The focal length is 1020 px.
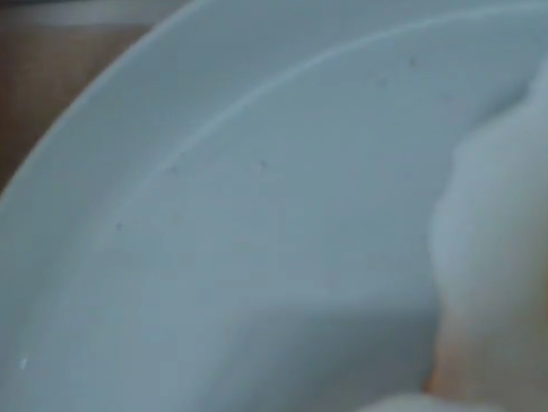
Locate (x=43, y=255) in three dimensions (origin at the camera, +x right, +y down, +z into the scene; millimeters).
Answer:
(-37, 8, 163)

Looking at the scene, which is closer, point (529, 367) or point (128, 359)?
point (529, 367)

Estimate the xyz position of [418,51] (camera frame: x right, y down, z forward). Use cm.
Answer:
(2.1, -2.3, 15.8)

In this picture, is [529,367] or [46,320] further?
[46,320]

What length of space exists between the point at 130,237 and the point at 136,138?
0.67 inches

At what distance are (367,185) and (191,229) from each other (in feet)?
0.10

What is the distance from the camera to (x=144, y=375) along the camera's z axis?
16.9cm

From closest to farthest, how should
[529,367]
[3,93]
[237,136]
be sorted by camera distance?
[529,367] → [237,136] → [3,93]

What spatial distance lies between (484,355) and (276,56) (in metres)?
0.05

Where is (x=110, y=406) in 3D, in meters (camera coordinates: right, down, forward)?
(-0.028, 0.034, 0.170)

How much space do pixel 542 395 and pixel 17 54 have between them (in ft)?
0.35

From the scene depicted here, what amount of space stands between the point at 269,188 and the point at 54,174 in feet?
0.11

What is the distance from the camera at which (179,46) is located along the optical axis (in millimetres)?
156

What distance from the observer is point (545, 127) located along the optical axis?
14.8 centimetres

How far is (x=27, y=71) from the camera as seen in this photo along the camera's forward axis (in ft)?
0.61

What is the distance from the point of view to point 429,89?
15.9 centimetres

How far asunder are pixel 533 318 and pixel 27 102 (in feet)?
0.31

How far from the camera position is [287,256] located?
165 mm

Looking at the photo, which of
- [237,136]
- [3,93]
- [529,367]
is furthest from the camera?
[3,93]

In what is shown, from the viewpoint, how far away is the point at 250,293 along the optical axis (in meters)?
0.17

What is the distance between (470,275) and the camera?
14.9 cm

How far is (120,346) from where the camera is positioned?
170 millimetres
